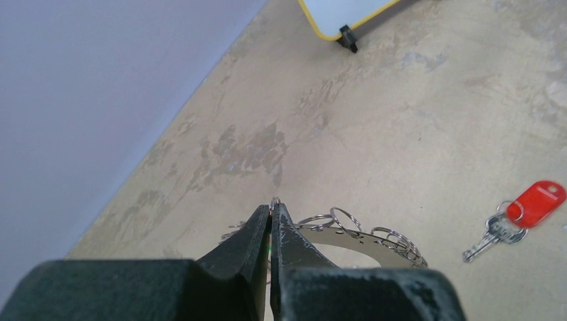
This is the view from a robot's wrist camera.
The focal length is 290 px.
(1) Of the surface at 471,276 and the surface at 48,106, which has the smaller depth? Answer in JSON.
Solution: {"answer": "surface at 471,276"}
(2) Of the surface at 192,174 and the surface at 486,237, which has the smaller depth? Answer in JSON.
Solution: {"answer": "surface at 486,237"}
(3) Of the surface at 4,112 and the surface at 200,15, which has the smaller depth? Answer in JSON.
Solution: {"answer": "surface at 4,112"}
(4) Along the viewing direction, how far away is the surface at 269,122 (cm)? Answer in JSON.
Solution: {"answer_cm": 44.1}
